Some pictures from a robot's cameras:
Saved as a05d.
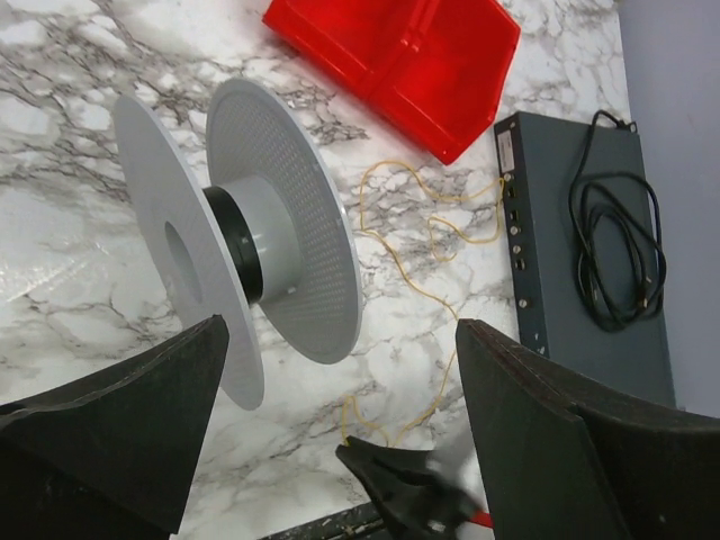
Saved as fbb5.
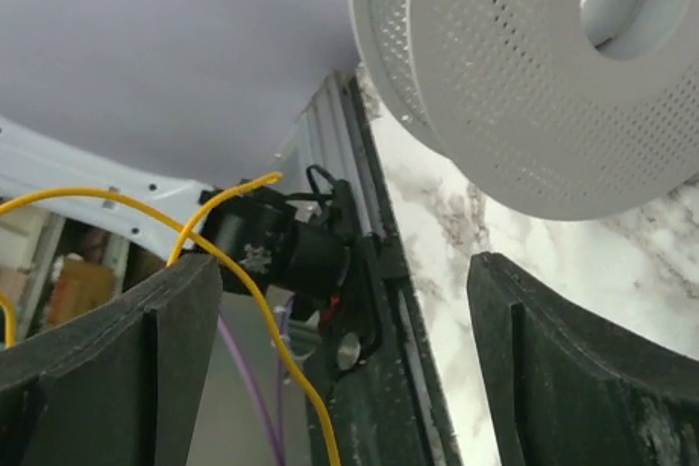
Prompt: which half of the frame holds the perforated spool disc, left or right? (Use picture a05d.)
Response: Left.

